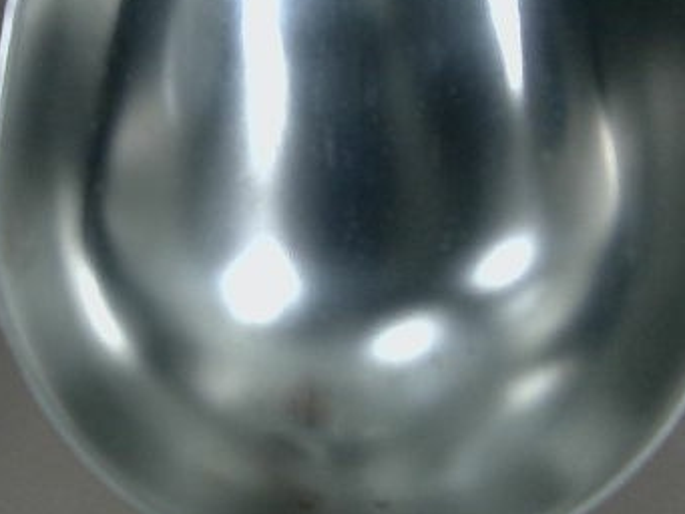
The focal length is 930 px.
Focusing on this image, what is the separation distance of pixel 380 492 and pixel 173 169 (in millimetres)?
61

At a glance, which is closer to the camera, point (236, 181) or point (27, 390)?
point (236, 181)

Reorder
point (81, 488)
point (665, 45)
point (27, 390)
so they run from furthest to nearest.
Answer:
1. point (81, 488)
2. point (27, 390)
3. point (665, 45)

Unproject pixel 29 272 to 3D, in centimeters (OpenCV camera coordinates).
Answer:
(-5.0, 0.2, 14.5)

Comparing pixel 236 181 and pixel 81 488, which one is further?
pixel 81 488

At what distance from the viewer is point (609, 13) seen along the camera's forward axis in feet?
0.54

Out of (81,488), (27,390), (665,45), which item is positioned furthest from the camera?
(81,488)

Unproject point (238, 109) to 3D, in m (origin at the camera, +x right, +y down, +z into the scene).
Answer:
(-0.017, -0.025, 0.153)

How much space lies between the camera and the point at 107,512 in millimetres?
431

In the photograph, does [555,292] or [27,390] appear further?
[27,390]

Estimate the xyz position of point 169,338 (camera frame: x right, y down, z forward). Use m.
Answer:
(-0.027, 0.013, 0.144)

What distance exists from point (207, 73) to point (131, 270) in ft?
0.12

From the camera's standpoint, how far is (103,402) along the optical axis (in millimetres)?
141

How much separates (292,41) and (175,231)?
3.7 cm

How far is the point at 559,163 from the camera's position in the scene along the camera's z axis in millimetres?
156

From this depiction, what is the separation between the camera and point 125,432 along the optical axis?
13.9 cm

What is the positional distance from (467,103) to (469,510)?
0.215 ft

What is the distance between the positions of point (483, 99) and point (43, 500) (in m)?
0.34

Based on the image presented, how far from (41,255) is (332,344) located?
1.91 inches

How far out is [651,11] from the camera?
0.17 metres

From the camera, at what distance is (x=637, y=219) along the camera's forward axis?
0.16 meters

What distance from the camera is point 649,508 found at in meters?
0.45

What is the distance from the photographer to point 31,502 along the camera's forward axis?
0.43 meters
